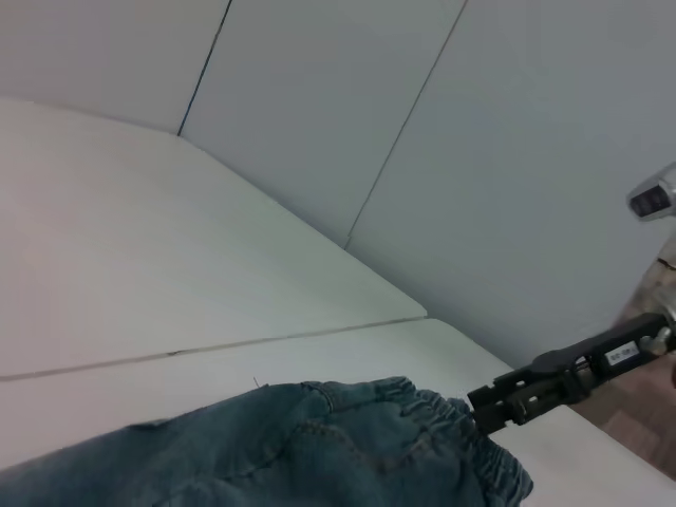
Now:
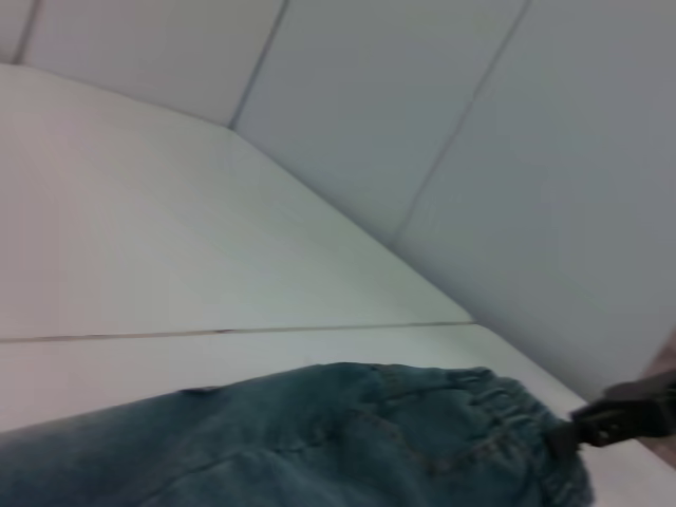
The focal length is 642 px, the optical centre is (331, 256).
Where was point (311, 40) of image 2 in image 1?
[253, 43]
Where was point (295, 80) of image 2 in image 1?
[240, 84]
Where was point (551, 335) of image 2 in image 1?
[504, 323]
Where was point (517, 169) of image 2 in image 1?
[461, 164]
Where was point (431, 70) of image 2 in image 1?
[373, 69]
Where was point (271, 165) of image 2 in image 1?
[222, 170]
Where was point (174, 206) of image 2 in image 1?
[122, 225]
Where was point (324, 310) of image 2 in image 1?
[279, 320]
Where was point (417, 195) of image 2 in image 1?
[368, 194]
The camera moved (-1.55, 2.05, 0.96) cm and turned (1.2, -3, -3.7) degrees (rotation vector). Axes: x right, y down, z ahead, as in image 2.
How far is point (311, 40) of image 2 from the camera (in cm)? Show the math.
Match in image 1: (253, 43)
Lens distortion: small
Without the rotation = (253, 43) rotated by (-1.2, 3, 3.7) degrees = (301, 55)
Disparity in y = 55 - 40 = 15 px
Pixels from centre = 55 - 256 = -201 px
Depth = (focal length * move down - pixels from centre * move ahead) / disparity = (642 * 2.05 - (-201) * 0.96) / 15 = (1316.1 - (-192.96)) / 15 = 1509.06 / 15 = 100.6 cm
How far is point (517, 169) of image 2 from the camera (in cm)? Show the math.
Match in image 1: (461, 164)
Lens distortion: small
Without the rotation = (461, 164) rotated by (-1.2, 3, 3.7) degrees = (501, 186)
Disparity in y = 186 - 169 = 17 px
Pixels from centre = 186 - 256 = -70 px
Depth = (focal length * move down - pixels from centre * move ahead) / disparity = (642 * 2.05 - (-70) * 0.96) / 17 = (1316.1 - (-67.2)) / 17 = 1383.3 / 17 = 81.4 cm
